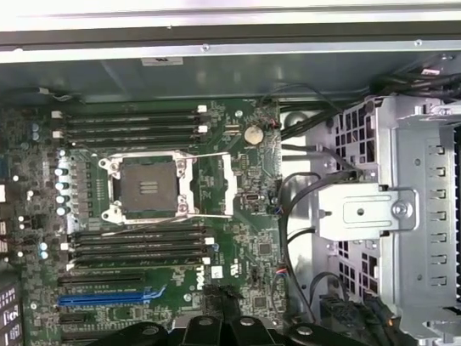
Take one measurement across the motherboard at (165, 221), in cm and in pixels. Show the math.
Actual size ≈ 28.3 cm
Endpoints: (8, 239), (274, 209)
Apparent size = √((274 - 8)² + (239 - 209)²) = 268 px
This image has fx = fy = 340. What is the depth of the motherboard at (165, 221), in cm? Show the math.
Depth = focal length × actual size / apparent size = 340 × 28.3 / 268 = 35.9 cm
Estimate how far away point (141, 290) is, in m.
0.359
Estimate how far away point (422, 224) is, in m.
0.287
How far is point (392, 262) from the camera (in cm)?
28.7
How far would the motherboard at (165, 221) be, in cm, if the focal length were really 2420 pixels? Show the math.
Depth = focal length × actual size / apparent size = 2420 × 28.3 / 268 = 255.5 cm
